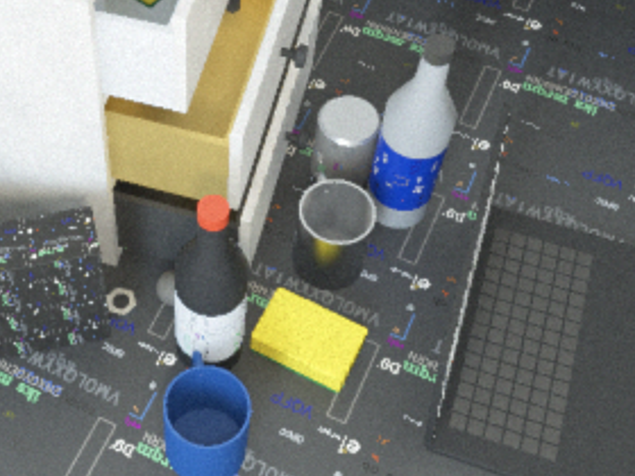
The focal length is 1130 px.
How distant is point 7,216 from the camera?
4.324 ft

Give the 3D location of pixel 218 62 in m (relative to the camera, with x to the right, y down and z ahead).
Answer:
(-0.113, -0.205, 1.317)

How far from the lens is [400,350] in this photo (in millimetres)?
1341

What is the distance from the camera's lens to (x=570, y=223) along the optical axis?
1.45 meters

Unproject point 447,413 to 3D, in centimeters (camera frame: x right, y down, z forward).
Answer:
(13.6, 18.8, 129.6)

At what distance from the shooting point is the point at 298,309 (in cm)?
131.1

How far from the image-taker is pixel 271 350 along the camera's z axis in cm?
129.3

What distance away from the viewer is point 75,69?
3.401ft

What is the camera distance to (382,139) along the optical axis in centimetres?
131.1

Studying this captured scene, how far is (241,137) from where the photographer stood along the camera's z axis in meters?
1.10

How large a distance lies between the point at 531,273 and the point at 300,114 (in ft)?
1.14
